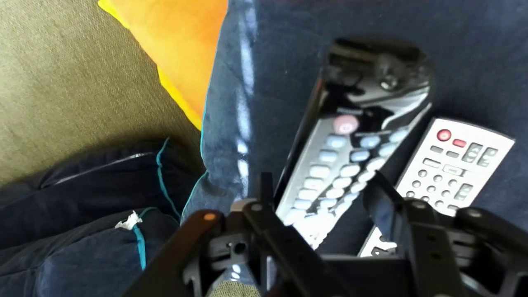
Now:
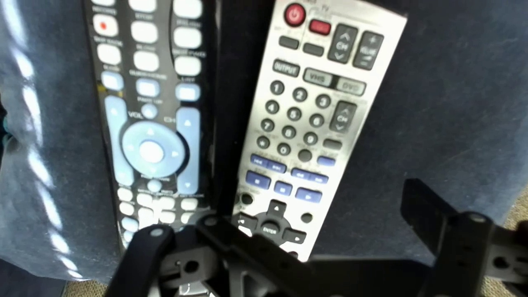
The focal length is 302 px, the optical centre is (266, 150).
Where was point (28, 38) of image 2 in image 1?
[251, 135]
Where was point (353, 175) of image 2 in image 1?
hidden
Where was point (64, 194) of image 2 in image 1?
hidden
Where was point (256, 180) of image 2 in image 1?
hidden
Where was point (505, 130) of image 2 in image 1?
out of view
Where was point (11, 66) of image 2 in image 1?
[232, 147]
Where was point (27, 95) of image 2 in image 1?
[239, 164]
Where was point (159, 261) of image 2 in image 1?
on the gripper
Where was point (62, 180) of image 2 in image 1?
hidden
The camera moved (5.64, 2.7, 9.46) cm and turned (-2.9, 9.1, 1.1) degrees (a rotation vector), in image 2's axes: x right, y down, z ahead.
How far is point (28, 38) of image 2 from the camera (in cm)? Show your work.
In image 1: (251, 135)
Lens distortion: small
With the camera's turn undone = (251, 135) rotated by (2.9, -9.1, -1.1) degrees = (202, 120)
Shift in x = 202 − 28 = 174 px
Pixels from centre = 202 − 266 = -64 px
Depth = (focal length × move right − pixels from centre × move ahead) / shift = (302 × 5.64 − (-64) × 9.46) / 174 = (1703.28 − (-605.44)) / 174 = 2308.72 / 174 = 13.3 cm
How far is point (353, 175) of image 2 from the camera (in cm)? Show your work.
In image 1: hidden, so can't triangulate
Estimated depth ≈ 16.9 cm
